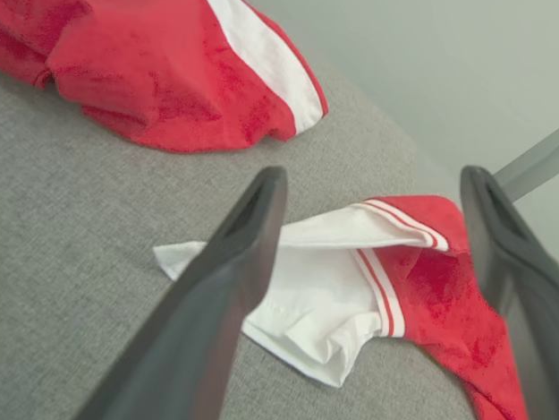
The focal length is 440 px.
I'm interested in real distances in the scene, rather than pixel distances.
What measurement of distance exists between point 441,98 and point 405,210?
1.738 ft

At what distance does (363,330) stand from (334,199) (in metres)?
0.09

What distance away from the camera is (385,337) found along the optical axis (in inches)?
10.45

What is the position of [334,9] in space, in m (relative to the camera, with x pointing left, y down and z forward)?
(-0.088, -0.328, 0.679)

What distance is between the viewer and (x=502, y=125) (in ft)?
2.26

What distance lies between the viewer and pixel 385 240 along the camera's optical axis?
8.89 inches

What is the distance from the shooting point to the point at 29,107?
224 mm

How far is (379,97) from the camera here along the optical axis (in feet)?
2.43

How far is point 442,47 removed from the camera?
650 millimetres

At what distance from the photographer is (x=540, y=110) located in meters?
0.65

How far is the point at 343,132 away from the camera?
36.6 cm

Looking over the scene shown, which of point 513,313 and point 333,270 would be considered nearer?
point 513,313

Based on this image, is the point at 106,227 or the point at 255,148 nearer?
the point at 106,227

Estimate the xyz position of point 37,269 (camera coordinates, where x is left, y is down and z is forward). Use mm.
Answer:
(94, 22, 192)

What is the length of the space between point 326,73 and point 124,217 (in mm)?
272

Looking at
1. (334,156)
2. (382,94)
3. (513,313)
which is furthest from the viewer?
(382,94)

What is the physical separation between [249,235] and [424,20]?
26.35 inches

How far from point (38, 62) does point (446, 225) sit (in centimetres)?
21.9

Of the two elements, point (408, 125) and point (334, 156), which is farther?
point (408, 125)

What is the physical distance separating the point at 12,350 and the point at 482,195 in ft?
0.56

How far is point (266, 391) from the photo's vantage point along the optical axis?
0.21m

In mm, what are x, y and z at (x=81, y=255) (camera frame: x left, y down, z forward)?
(82, 18, 202)

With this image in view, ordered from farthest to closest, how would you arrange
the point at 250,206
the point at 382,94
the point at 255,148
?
the point at 382,94
the point at 255,148
the point at 250,206
